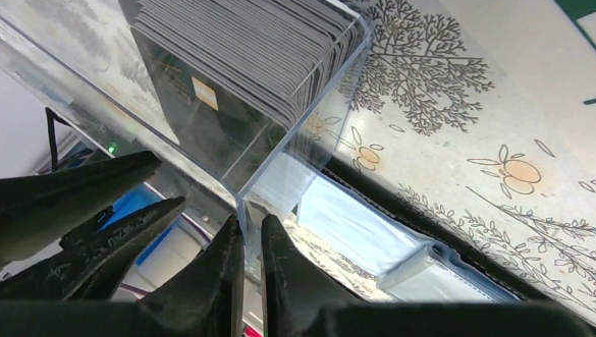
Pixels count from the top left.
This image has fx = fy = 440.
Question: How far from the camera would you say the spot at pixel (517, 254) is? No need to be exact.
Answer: 0.17 m

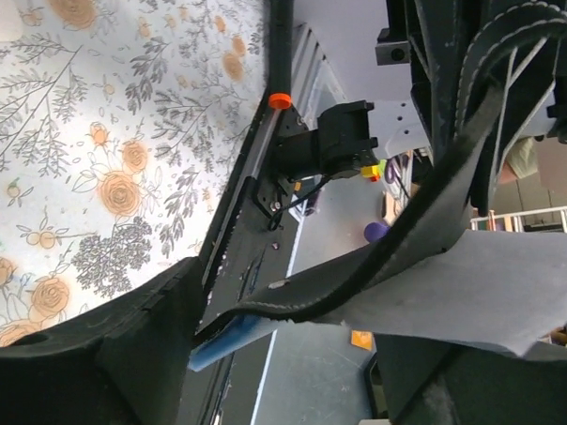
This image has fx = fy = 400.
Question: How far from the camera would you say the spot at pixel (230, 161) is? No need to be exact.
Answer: 0.50 m

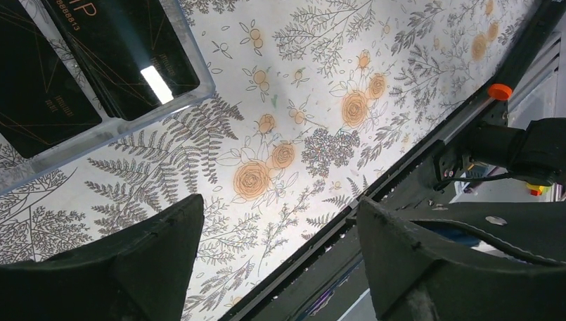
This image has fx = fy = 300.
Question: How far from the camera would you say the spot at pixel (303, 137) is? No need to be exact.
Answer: 0.32 m

